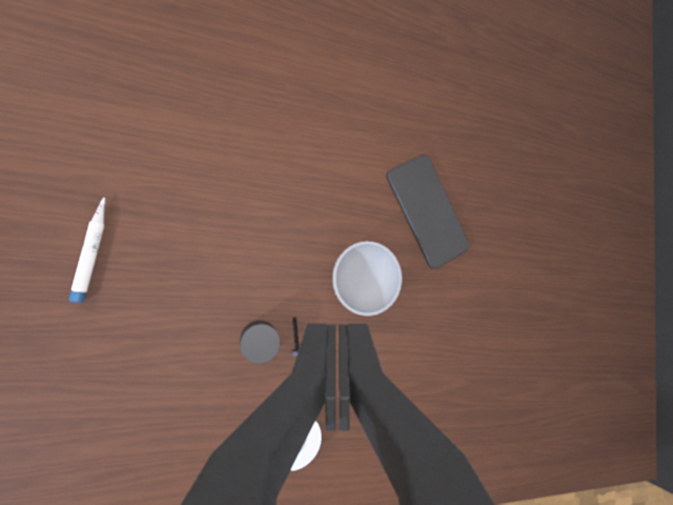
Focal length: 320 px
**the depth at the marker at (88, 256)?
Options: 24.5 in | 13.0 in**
13.0 in

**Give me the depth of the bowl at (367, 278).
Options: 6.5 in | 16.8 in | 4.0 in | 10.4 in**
16.8 in

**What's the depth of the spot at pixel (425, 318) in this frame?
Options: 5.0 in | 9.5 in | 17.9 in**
17.9 in

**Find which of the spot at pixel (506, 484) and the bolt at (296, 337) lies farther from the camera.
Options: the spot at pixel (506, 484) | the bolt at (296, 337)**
the spot at pixel (506, 484)

